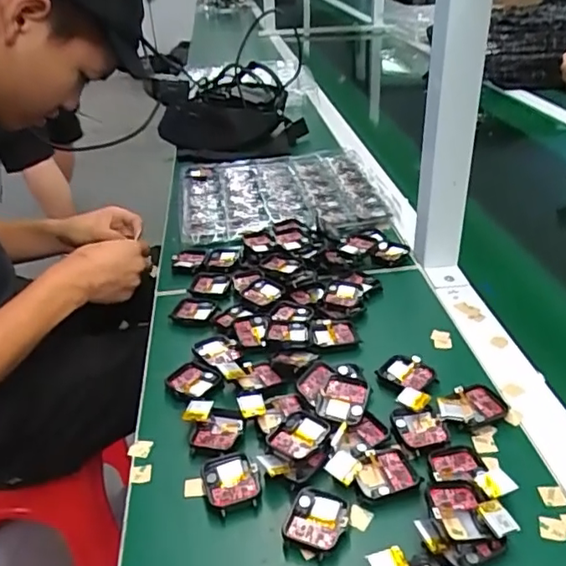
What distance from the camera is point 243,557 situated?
36.7cm

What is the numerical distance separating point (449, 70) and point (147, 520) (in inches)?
18.11

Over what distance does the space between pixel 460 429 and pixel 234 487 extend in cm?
17.7

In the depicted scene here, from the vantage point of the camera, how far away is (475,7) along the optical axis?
0.505m

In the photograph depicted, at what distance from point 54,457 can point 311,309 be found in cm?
43.7

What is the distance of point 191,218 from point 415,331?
0.362m

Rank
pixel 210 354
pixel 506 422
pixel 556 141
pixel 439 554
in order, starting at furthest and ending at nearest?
pixel 556 141, pixel 210 354, pixel 506 422, pixel 439 554

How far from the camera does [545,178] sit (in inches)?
61.99

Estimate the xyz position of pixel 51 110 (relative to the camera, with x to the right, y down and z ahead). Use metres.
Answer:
(-0.280, -0.209, 0.702)

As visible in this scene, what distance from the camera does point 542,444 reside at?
43.8 centimetres

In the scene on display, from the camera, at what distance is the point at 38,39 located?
62.7cm

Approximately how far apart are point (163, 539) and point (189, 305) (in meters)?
0.262

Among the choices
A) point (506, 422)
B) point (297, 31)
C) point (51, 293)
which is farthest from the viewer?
point (297, 31)

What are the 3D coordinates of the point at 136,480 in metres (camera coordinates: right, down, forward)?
(-0.108, 0.145, 0.428)

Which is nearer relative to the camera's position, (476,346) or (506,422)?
(506,422)

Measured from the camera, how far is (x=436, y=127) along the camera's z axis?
0.593 meters

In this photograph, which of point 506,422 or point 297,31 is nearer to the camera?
point 506,422

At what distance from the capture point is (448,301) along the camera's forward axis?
60.3 centimetres

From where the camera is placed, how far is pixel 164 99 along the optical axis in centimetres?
73.5

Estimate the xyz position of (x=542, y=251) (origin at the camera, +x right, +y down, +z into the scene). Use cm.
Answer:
(77.0, -9.3, 172.5)

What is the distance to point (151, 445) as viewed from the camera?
453mm

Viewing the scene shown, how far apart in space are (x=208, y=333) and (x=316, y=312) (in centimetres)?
10.9

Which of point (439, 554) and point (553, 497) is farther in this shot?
point (553, 497)
